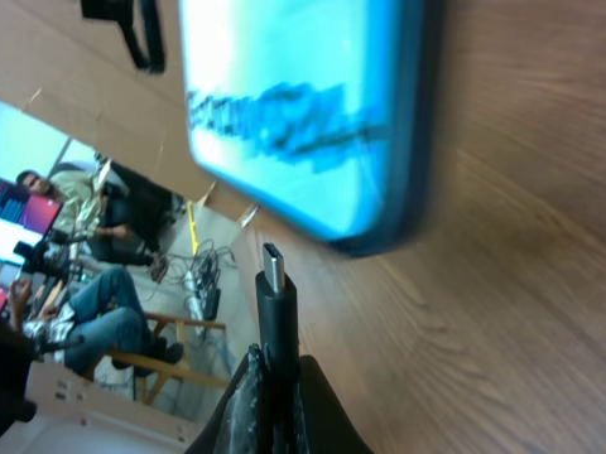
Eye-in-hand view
how far is point x=139, y=188 from point x=437, y=347 in real life
3999 mm
Find the distance between point x=595, y=39 and the camera.
449 mm
between point x=564, y=136 and point x=130, y=201 which is further from camera
Point x=130, y=201
What distance separates point x=139, y=188 from the camera?
3996 mm
Answer this for the image: point x=602, y=358 closer to the camera than point x=33, y=244?
Yes
From the viewpoint of this shot, is point x=437, y=347 under 300 mm away?
No
Give the 3D distance separating point x=33, y=244 and point x=602, y=358.
2905 mm
